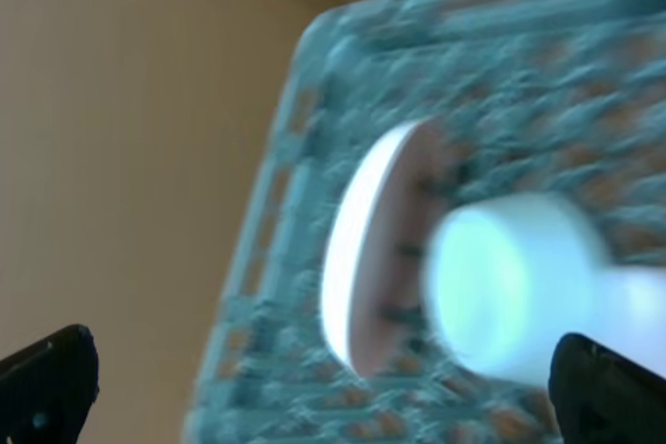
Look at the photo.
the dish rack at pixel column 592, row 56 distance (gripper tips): 35.0 centimeters
